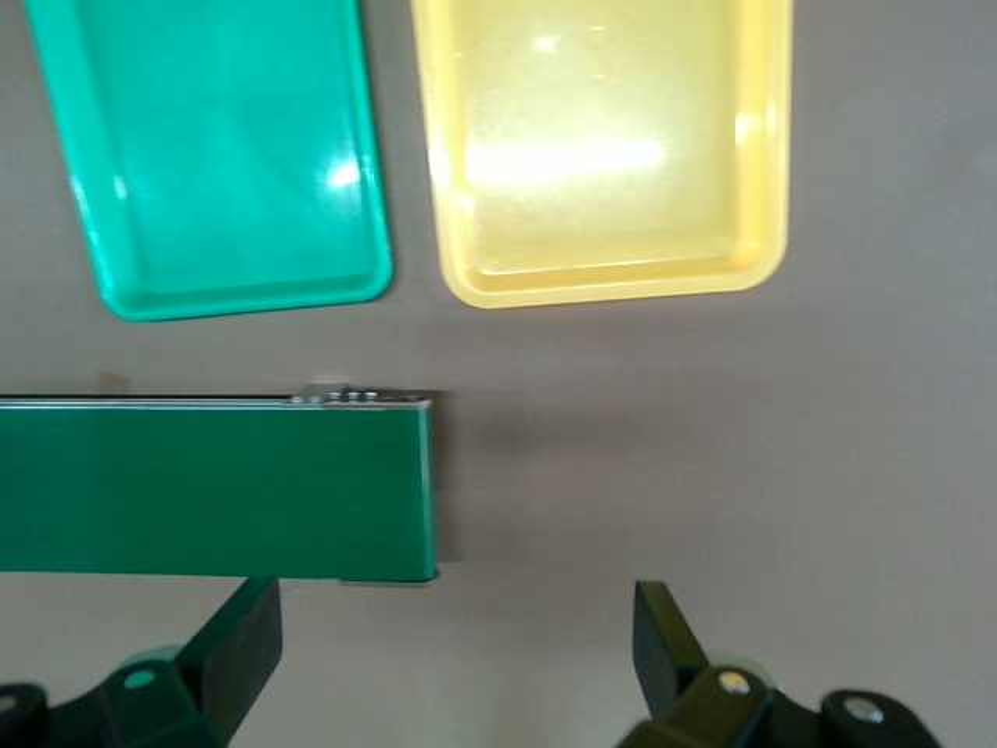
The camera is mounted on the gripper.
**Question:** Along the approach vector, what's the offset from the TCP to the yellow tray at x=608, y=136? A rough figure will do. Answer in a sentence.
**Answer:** The yellow tray lies ahead of the gripper tips, along the gripper axis, by 0.33 metres.

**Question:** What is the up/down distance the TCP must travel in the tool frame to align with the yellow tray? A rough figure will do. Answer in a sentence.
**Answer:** In the gripper's own frame, the yellow tray's up/down displacement from the approach line is 0.21 metres up.

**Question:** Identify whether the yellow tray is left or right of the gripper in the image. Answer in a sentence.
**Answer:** In this image, the yellow tray sits on the gripper's right.

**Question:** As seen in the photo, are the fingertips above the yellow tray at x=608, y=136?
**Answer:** No.

